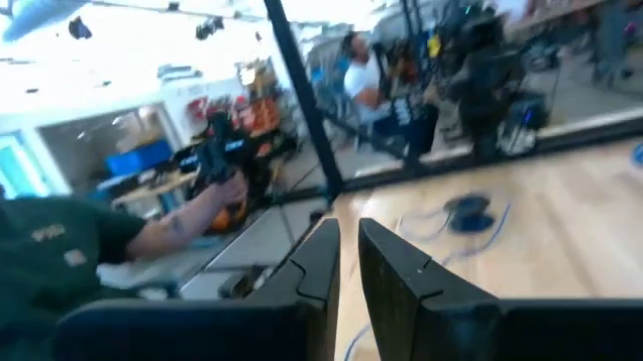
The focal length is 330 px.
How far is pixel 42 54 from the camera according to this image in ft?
12.475

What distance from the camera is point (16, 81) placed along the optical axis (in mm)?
3723

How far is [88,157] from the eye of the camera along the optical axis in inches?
163.01

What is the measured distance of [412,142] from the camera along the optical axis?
2.504 metres

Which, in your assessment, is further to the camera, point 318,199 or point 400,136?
point 400,136

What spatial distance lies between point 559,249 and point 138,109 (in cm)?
489.0

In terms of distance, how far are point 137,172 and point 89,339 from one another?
3897mm

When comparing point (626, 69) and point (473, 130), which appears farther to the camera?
point (626, 69)

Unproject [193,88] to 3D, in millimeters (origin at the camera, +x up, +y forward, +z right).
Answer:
(1304, 4543, -1810)

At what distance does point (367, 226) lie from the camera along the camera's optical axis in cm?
9.8

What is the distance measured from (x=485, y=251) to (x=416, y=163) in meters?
0.353

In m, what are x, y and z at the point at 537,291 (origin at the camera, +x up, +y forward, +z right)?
(-0.113, 0.327, 0.219)

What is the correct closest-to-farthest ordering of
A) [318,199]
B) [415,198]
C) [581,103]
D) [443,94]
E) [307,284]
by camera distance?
[307,284] → [443,94] → [415,198] → [318,199] → [581,103]

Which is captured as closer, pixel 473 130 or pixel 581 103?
pixel 473 130

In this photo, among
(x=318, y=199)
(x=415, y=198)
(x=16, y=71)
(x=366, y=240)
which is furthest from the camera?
(x=16, y=71)

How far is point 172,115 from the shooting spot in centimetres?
445.8

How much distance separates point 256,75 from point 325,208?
4.463 meters

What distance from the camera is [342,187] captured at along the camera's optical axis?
0.825m

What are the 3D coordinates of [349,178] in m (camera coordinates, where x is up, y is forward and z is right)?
(0.004, 0.866, 0.075)

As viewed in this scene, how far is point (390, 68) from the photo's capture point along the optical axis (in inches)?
92.10

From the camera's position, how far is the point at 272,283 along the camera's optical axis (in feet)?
0.206

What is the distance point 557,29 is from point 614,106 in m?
1.675

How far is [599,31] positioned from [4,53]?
6893 millimetres
